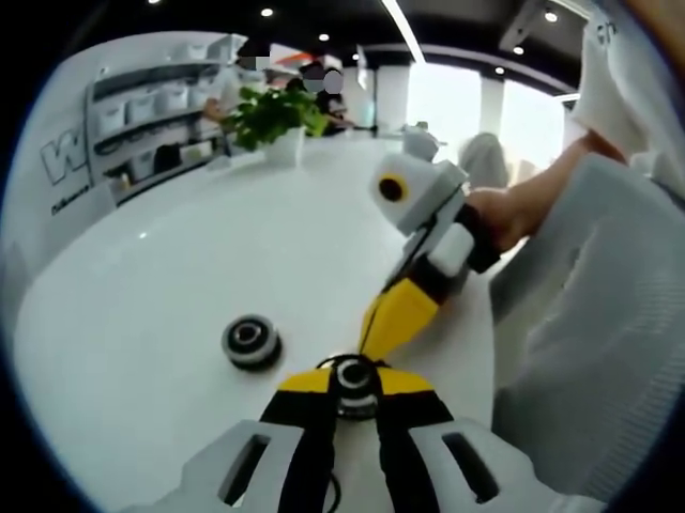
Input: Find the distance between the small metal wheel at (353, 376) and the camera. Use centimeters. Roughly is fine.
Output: ~12 cm
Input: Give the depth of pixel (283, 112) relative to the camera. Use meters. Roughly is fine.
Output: ~0.57 m
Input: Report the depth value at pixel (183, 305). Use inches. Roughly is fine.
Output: ~7 in
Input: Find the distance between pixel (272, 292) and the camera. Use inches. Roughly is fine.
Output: ~8 in
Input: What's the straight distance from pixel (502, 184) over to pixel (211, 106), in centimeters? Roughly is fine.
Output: ~161 cm
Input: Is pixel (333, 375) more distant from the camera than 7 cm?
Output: yes
